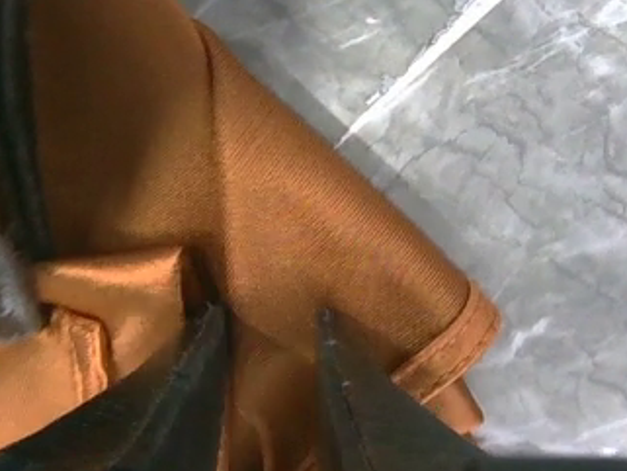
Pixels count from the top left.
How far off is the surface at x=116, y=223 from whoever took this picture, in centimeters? Estimated at 14.7 centimeters.
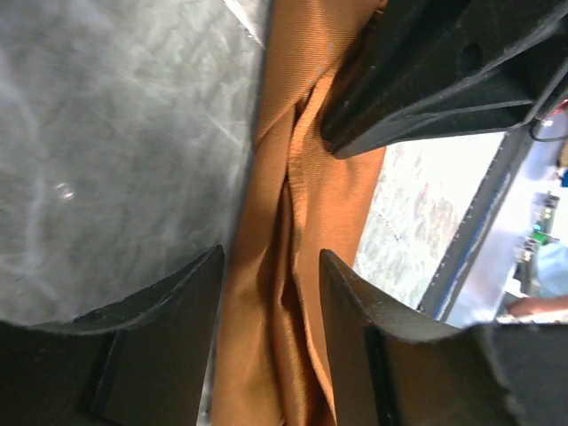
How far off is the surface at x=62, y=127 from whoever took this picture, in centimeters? Estimated at 9.8 centimeters.
